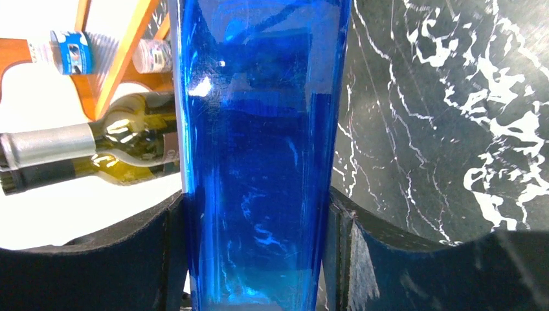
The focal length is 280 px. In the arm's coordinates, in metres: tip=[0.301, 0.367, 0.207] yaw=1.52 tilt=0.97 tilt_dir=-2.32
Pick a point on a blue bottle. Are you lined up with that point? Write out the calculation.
Blue bottle: pixel (259, 48)
Where the gripper would land, going straight down: (409, 136)
Gap right in the picture ≈ 0.028 m, after correcting for the viewing angle (in raw pixels, the point is left of the landing spot)
Gap up in the picture ≈ 0.068 m
Picture right, in the arm's axes = (cos(yaw), sin(yaw)) = (cos(1.52), sin(1.52)) = (0.051, 0.999)
Picture up, in the arm's axes = (-sin(yaw), cos(yaw)) = (-0.999, 0.051)
Move = gap right · picture right + gap up · picture up = 0.028 · (0.051, 0.999) + 0.068 · (-0.999, 0.051) = (-0.067, 0.031) m
Target = tip + move = (0.301, 0.367) + (-0.067, 0.031) = (0.234, 0.398) m
Distance to move = √((-0.067)² + 0.031²) = 0.074 m
Lined up (within 0.02 m)? 0.074 ≥ 0.02, so no
